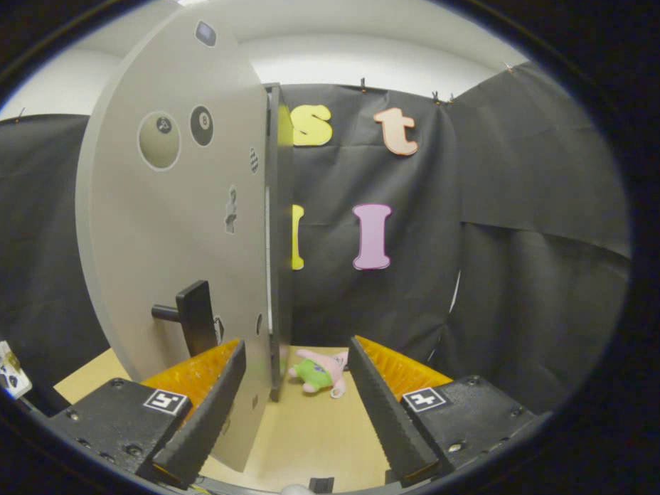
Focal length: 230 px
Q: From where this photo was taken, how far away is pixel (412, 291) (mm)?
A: 1042
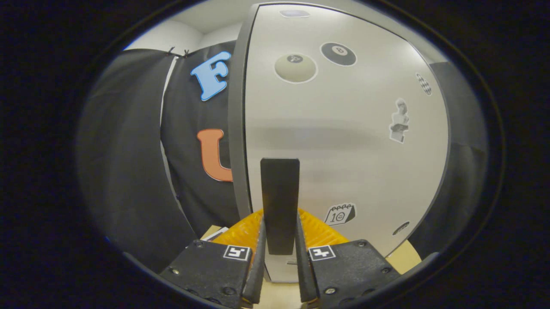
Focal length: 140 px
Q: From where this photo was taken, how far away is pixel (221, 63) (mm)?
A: 582
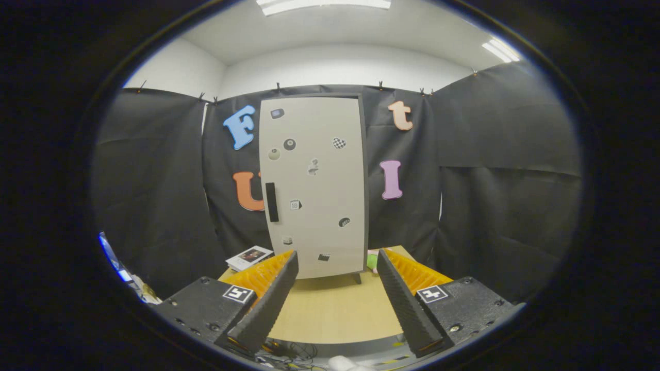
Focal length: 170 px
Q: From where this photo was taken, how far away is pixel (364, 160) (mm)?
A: 594
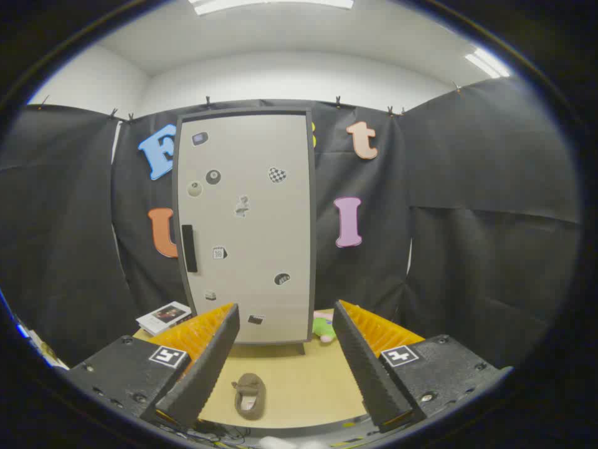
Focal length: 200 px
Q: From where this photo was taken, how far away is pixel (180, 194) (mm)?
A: 479
